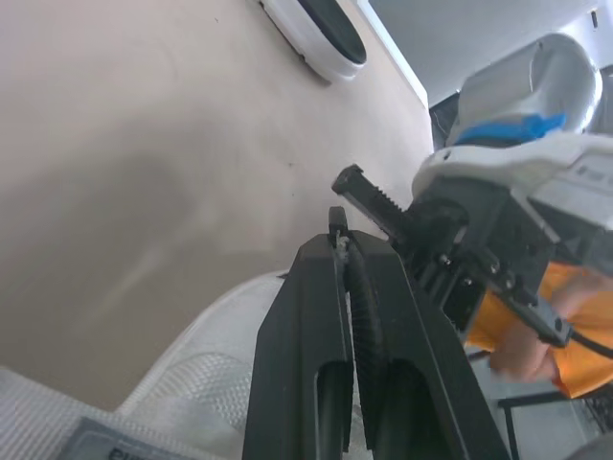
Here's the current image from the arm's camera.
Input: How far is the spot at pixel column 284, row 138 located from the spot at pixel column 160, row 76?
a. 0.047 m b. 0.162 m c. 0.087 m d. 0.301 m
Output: c
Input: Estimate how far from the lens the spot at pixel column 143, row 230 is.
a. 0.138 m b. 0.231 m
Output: a
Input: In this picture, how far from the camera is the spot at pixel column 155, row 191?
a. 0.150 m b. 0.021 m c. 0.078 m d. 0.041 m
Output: a
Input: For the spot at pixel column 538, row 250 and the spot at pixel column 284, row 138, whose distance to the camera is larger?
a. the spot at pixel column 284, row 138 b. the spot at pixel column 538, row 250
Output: a
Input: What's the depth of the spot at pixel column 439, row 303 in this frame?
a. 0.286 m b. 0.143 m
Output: b
